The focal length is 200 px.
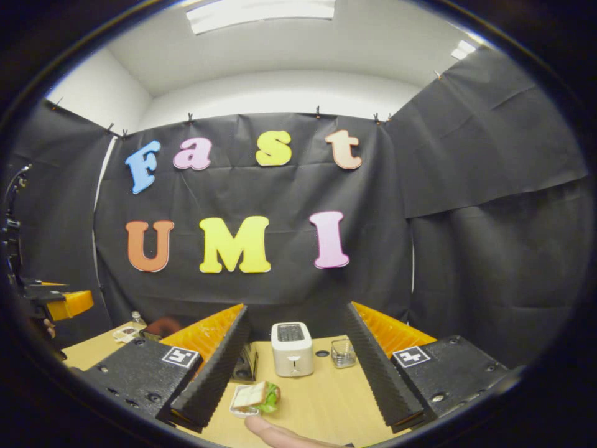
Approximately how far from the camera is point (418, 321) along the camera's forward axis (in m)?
0.852

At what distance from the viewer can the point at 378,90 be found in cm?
134.3

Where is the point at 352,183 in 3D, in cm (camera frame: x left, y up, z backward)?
(-30.0, 25.4, -105.3)

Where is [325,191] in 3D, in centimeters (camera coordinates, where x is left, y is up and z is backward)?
(-14.4, 19.6, -104.4)

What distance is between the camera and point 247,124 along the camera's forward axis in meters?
1.048

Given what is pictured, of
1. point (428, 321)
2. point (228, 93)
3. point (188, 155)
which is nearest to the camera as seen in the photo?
point (428, 321)

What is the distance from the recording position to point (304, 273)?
0.947m

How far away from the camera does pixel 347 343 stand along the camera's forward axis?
0.609m

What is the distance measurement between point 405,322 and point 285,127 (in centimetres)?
150.9

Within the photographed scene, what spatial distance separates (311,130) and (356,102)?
615 millimetres

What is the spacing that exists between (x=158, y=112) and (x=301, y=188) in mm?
1602

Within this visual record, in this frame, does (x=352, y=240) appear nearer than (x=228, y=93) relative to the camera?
Yes

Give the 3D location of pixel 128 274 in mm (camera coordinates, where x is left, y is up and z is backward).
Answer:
(957, -320, -791)

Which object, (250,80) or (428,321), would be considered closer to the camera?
(428,321)

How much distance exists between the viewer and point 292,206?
1011 millimetres

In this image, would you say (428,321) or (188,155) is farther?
(188,155)

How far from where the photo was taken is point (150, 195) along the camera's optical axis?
0.900 metres

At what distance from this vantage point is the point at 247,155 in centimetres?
102.2

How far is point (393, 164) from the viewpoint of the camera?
1.104 meters

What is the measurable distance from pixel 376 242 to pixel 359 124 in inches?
34.67

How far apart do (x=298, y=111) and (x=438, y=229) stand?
117.1cm

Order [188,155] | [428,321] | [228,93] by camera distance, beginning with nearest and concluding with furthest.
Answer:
[428,321] < [188,155] < [228,93]

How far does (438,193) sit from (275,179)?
83.5 centimetres
